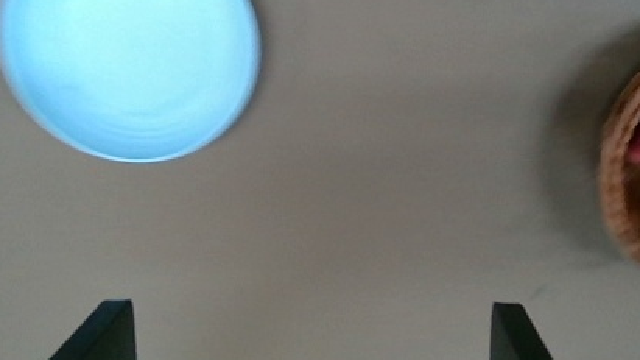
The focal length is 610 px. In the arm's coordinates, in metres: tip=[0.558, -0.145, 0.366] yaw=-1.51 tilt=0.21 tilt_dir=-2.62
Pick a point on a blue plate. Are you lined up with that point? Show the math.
Blue plate: at (130, 28)
Going straight down, the gripper lands at: (298, 66)
Gap right in the picture ~ -0.136 m
Gap up in the picture ~ 0.038 m
Picture right, in the arm's axes = (cos(yaw), sin(yaw)) = (cos(-1.51), sin(-1.51)) = (0.061, -0.998)
Picture up, in the arm's axes = (-sin(yaw), cos(yaw)) = (0.998, 0.061)
Move = gap right * picture right + gap up * picture up = -0.136 * (0.061, -0.998) + 0.038 * (0.998, 0.061) = (0.030, 0.138) m
New position = tip + move = (0.558, -0.145) + (0.030, 0.138) = (0.588, -0.007) m
Length of the move = sqrt(0.030**2 + 0.138**2) = 0.141 m
Lined up (within 0.02 m)? 0.141 >= 0.02, so no
